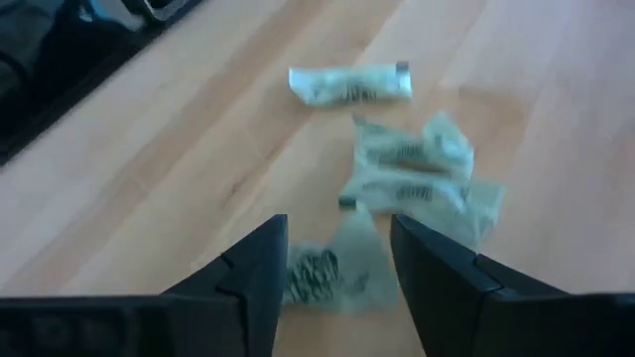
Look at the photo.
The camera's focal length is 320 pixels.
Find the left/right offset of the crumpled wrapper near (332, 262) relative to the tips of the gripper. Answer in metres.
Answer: left 0.005 meters
